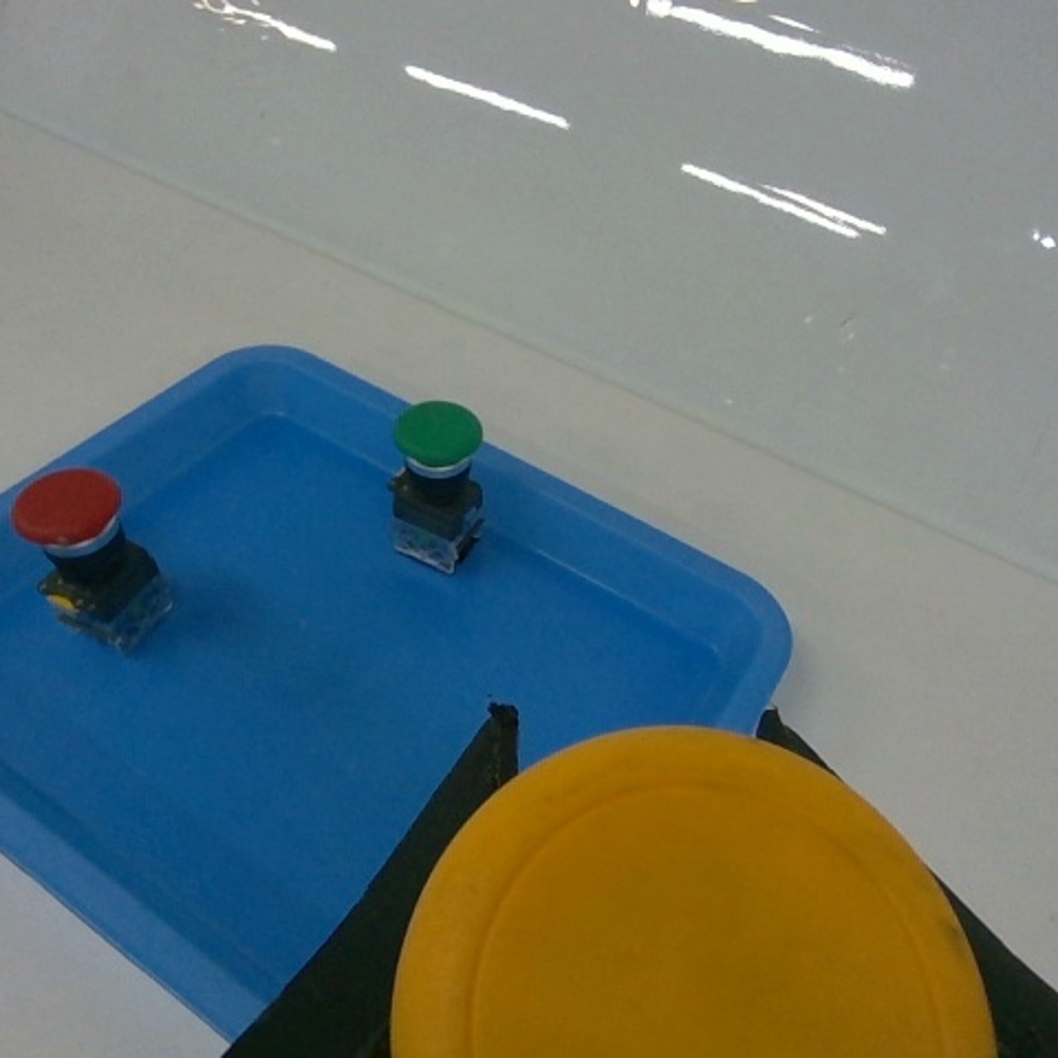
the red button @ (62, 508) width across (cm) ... 4.0
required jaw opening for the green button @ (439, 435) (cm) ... 3.7
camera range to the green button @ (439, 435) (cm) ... 37.3
